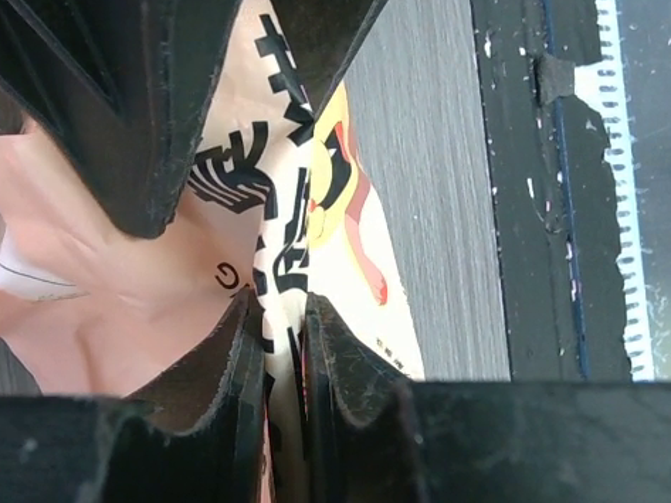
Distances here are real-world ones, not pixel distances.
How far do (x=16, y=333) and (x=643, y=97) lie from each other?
42.7cm

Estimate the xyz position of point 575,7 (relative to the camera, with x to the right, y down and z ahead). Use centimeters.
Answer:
(16.3, -16.6, 38.3)

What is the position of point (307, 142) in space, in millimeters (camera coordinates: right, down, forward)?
(-6, -21, 108)

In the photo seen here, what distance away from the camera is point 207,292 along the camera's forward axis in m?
0.15

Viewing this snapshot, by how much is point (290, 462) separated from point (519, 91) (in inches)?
12.56

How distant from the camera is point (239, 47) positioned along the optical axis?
10.1 cm

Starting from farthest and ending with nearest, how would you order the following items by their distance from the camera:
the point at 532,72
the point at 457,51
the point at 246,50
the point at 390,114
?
the point at 532,72
the point at 457,51
the point at 390,114
the point at 246,50

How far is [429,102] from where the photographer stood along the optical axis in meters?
0.33

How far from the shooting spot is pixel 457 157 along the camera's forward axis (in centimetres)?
34.2

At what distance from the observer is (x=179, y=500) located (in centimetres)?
5.2

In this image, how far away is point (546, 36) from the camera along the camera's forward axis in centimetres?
37.4

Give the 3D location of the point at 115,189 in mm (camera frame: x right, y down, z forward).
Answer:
(-44, -13, 108)

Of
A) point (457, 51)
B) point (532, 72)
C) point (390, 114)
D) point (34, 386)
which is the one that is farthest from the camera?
point (532, 72)

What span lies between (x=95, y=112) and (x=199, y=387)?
0.05 m

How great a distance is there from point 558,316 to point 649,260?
9.4 cm

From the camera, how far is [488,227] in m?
0.35

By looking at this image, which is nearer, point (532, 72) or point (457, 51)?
point (457, 51)

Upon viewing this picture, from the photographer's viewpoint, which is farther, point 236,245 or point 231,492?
point 236,245

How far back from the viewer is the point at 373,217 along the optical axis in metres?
0.21

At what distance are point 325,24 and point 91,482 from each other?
0.10m

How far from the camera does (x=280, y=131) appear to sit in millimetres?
107

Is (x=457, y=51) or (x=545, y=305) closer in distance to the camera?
(x=457, y=51)

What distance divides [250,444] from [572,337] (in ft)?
1.12
